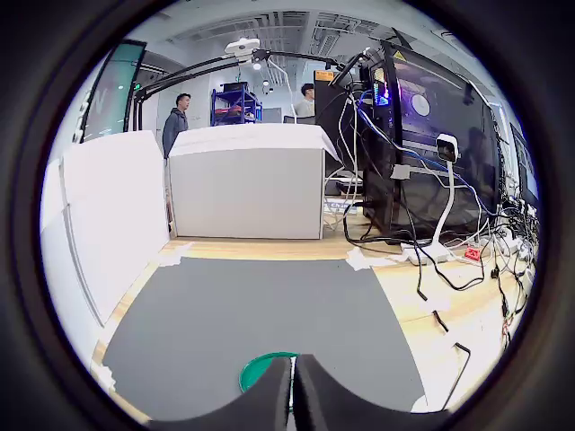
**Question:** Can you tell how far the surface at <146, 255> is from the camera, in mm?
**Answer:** The depth is 423 millimetres.

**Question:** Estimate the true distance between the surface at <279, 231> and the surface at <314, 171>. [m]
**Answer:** It comes to 0.146 metres.

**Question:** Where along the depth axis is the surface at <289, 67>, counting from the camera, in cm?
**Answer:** I'd say 463.2 centimetres.

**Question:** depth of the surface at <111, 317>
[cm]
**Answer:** Roughly 24.7 centimetres from the viewpoint.

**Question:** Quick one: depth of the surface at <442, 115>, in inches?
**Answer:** Roughly 15.6 inches.

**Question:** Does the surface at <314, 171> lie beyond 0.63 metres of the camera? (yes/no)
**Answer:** No

